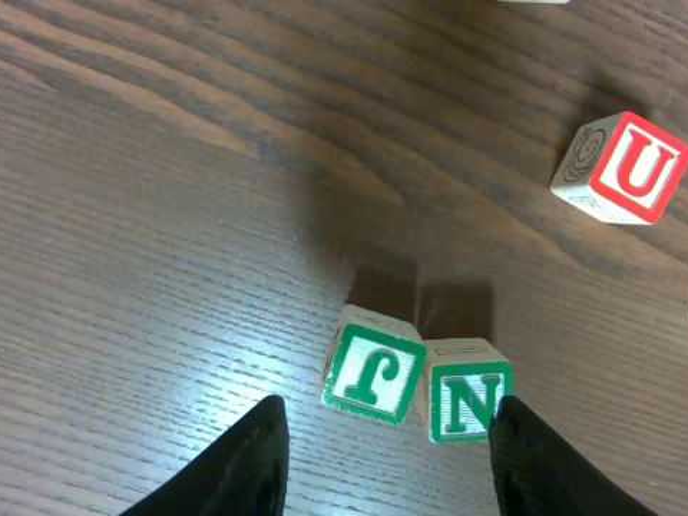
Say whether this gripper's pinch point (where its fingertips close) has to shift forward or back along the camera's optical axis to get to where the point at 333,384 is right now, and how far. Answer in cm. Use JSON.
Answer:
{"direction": "forward", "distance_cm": 6.3}

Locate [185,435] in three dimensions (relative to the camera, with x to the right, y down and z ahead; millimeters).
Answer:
(-62, 70, 189)

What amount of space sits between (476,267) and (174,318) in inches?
4.74

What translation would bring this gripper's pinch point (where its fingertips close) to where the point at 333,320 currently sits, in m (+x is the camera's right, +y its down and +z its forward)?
(-0.011, -0.009, 0.091)

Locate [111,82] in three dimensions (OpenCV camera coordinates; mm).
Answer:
(-84, -64, 176)

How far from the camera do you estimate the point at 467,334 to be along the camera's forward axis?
0.188 meters

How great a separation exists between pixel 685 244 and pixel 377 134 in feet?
0.458

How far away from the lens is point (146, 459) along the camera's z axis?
0.190 meters

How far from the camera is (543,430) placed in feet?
0.245

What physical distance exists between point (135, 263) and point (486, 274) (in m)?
0.136

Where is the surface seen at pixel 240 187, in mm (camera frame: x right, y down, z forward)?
(-39, -27, 181)

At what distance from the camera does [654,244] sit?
0.608 feet

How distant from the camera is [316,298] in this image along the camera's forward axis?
185 mm

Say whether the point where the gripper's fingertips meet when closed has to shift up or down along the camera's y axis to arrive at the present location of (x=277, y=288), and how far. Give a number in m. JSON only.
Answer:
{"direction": "up", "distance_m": 0.022}

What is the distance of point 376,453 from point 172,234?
11.9 centimetres

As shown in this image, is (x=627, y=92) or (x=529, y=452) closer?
(x=529, y=452)

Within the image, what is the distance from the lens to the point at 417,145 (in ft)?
0.590

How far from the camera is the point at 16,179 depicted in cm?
17.9

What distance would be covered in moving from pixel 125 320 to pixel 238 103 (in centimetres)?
9.3

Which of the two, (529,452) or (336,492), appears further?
(336,492)

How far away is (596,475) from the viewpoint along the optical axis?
61 mm

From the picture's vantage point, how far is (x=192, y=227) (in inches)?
7.16

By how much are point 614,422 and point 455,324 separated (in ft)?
0.280

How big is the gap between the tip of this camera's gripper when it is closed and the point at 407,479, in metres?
0.116
